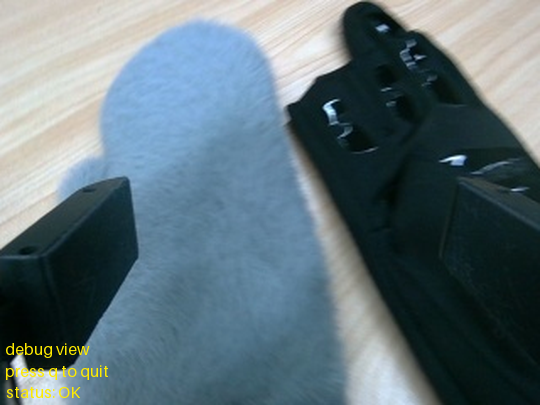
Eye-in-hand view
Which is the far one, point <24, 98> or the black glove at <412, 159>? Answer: Point <24, 98>
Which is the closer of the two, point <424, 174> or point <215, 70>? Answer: Point <424, 174>
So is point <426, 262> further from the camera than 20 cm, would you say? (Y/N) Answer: N
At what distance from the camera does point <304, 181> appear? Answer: 17.2 cm
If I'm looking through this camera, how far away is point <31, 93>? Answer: 18.8 cm
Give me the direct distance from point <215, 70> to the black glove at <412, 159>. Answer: 11.1 cm
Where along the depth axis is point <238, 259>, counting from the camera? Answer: 15.6 cm
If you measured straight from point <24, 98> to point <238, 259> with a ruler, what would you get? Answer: 14.2 cm
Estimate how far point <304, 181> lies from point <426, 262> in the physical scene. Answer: 6.2 cm
